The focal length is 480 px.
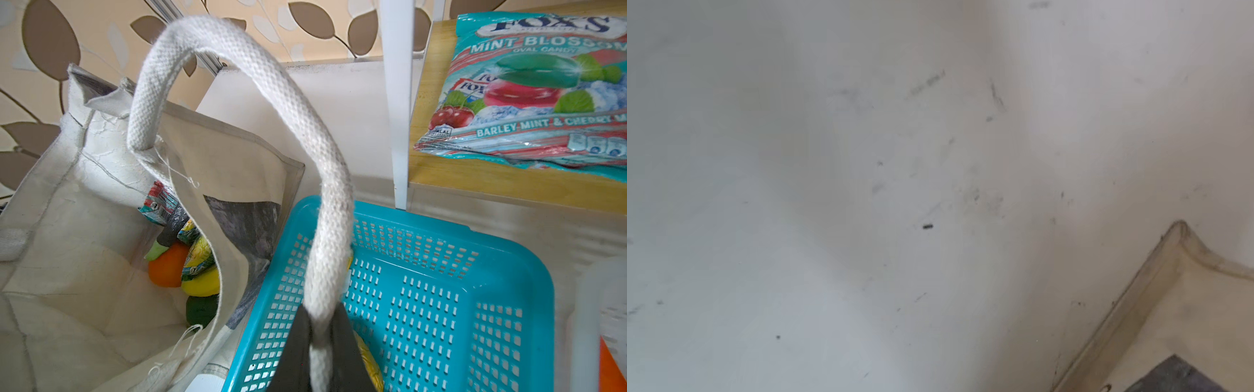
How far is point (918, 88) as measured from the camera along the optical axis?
196 mm

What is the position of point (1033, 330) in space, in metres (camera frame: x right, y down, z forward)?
(0.049, 0.066, 0.239)

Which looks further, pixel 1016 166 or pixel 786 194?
pixel 1016 166

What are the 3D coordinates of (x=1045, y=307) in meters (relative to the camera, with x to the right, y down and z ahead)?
(0.056, 0.056, 0.242)

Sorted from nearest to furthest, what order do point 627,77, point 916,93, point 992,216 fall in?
point 627,77 < point 916,93 < point 992,216

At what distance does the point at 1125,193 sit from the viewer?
26.7 cm

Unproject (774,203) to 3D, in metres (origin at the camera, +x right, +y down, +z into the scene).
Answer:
(-0.052, 0.004, 0.174)

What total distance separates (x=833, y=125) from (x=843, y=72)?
1.8cm

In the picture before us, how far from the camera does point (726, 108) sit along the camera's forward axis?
16.6 centimetres

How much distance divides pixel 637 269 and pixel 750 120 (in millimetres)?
51

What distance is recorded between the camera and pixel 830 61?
0.179m

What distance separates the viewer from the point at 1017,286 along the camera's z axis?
0.231m

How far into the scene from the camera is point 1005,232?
22.4 cm

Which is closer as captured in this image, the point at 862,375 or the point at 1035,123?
the point at 862,375

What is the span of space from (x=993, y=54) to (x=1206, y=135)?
0.188m

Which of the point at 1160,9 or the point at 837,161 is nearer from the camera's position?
the point at 837,161

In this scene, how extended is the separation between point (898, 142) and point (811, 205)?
0.038 metres

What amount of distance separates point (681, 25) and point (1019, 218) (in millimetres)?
137

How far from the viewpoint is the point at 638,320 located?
0.519ft

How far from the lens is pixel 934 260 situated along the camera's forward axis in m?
0.206

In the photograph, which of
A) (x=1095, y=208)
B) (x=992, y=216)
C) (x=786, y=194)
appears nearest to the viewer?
(x=786, y=194)

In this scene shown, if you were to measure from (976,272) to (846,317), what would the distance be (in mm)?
60

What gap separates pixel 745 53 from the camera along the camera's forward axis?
0.167 m
